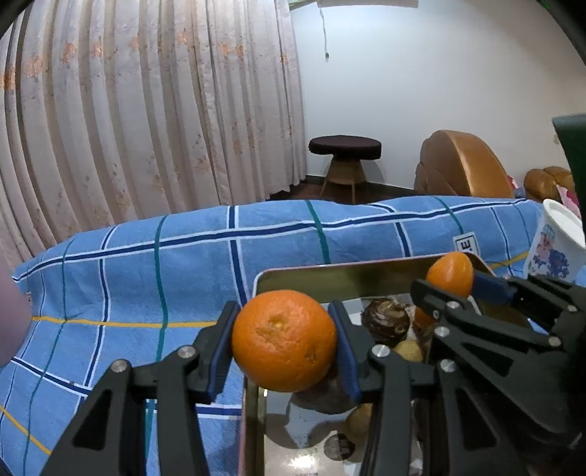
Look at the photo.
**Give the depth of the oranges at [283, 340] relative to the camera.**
About 8.1 centimetres

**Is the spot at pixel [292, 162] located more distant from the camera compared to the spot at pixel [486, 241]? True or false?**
True

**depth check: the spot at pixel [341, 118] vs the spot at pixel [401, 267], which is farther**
The spot at pixel [341, 118]

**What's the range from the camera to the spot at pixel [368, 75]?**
About 174.2 centimetres

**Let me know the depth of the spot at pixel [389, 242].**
About 20.0 centimetres

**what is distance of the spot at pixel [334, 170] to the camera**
About 187.2 centimetres

